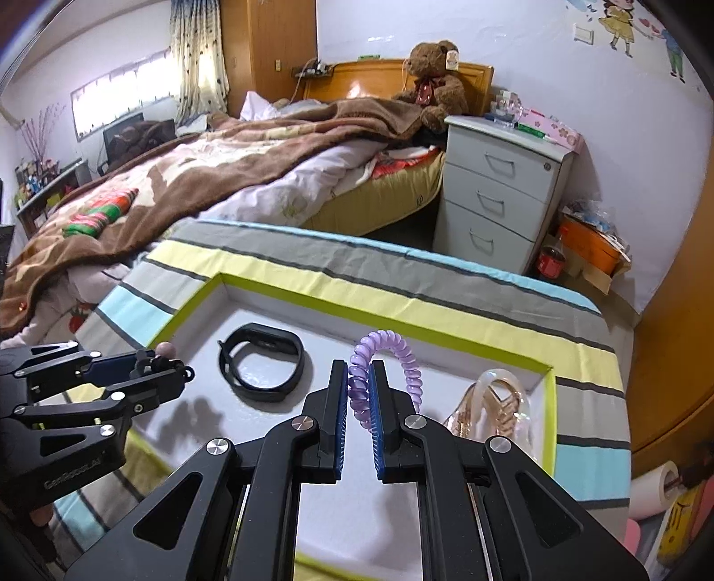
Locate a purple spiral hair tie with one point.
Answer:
(388, 344)

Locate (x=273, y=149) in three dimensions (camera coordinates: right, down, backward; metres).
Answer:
(-0.281, -0.519, -0.817)

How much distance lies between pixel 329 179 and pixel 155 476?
67.1 centimetres

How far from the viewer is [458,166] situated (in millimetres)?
795

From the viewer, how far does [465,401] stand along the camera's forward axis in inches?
5.84

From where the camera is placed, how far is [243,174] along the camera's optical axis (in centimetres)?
66.5

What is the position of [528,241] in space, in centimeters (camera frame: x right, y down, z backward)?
(55.5, -18.9, -73.9)

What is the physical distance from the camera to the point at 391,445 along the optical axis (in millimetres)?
73

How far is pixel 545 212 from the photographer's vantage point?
25.59 inches

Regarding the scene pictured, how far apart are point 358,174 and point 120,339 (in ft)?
2.347

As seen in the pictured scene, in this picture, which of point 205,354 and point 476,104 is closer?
point 205,354

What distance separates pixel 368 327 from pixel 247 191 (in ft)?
1.649

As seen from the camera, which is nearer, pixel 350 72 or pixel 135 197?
pixel 135 197

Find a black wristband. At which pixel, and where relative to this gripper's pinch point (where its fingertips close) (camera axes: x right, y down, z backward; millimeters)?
(261,364), offset (-70, 11, -61)

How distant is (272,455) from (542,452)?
0.153 meters

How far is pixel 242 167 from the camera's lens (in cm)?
71.0

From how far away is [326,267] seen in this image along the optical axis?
0.271 m

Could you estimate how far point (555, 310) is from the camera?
0.226 metres
